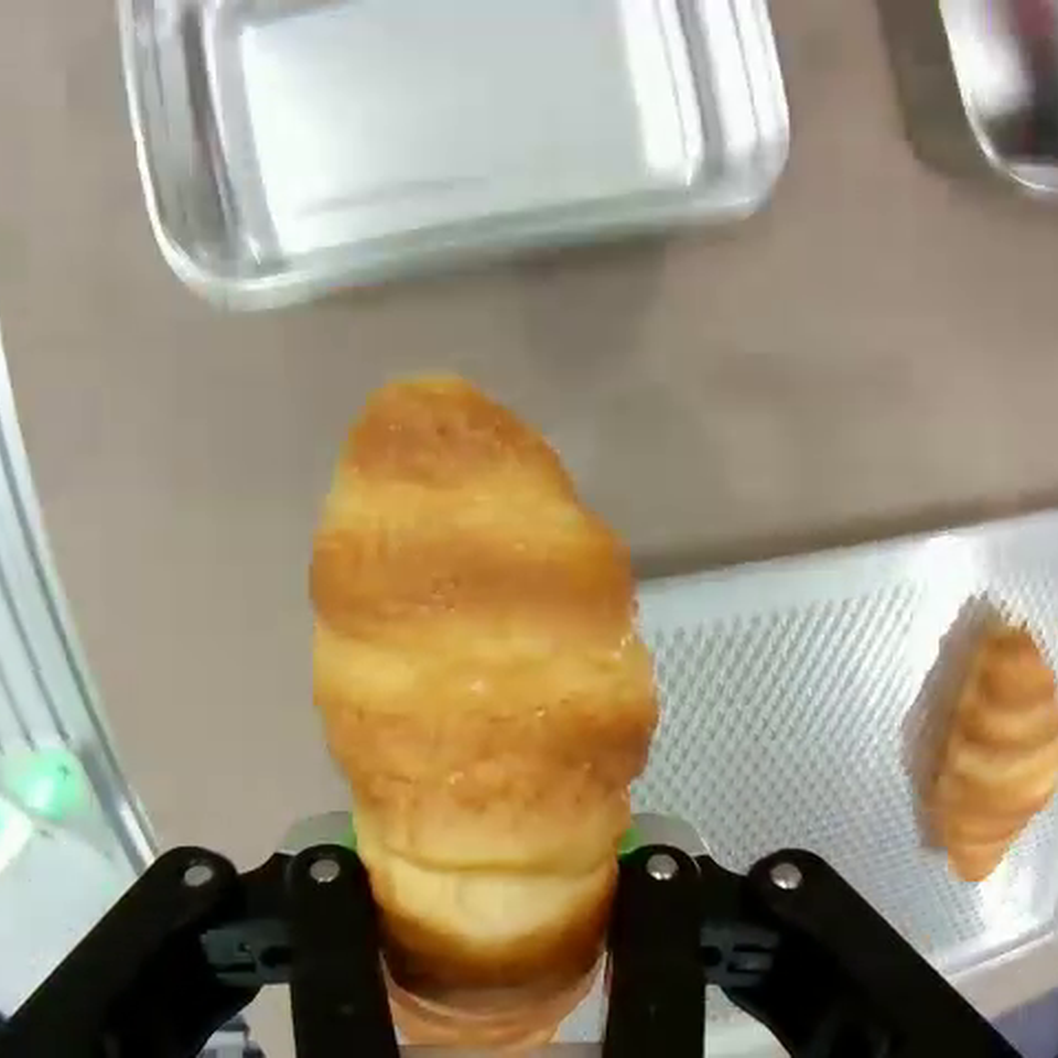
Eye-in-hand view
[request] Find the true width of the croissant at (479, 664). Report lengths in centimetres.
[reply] 4.3
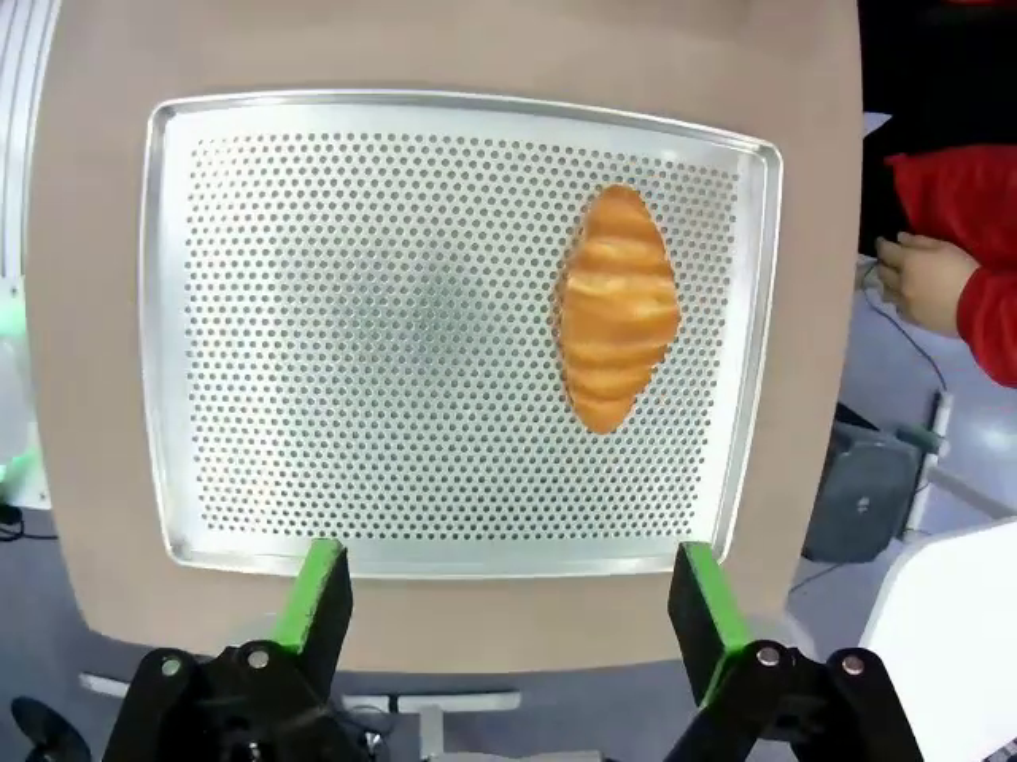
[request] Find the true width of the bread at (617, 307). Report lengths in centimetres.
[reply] 7.1
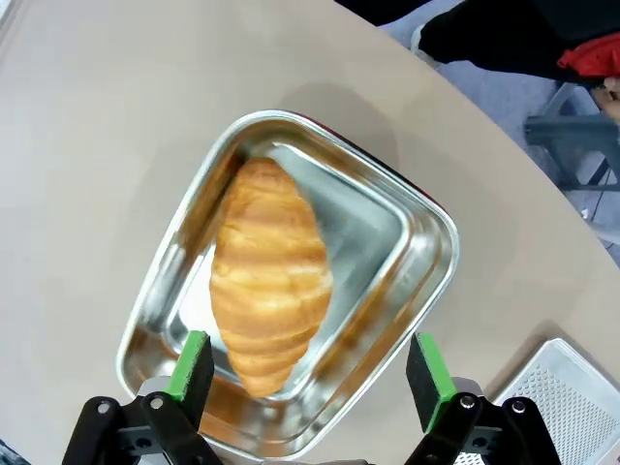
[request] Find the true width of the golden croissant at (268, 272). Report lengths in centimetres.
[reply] 6.5
